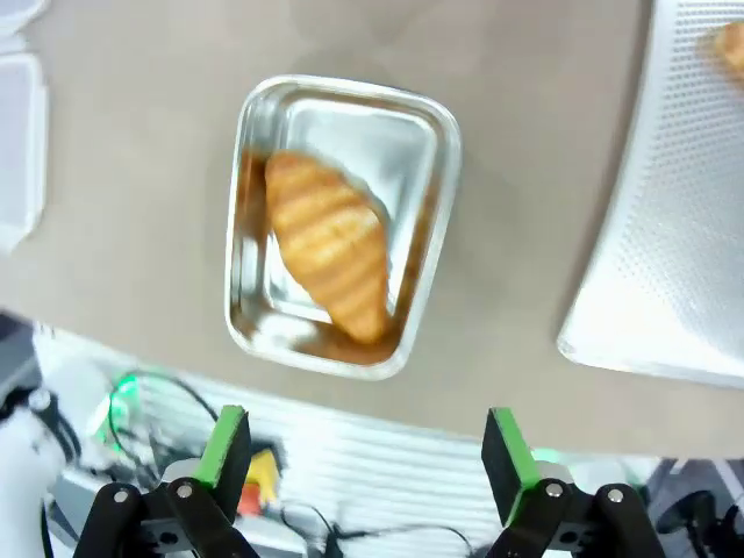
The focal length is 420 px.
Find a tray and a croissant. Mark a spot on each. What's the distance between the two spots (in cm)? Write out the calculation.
Tray: at (686, 231), depth: about 27.1 cm
Croissant: at (331, 243), depth: about 26.2 cm
Difference across the image: about 27.7 cm
Depth difference = 27.1 - 26.2 = 0.9 cm
Distance = sqrt(difference across the image^2 + depth difference^2) = sqrt(27.7^2 + 0.9^2) = 27.7 cm
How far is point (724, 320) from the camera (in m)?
0.296
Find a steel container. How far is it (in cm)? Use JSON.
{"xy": [449, 129], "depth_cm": 21.0}
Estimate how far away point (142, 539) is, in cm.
8.1
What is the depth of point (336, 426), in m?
0.564
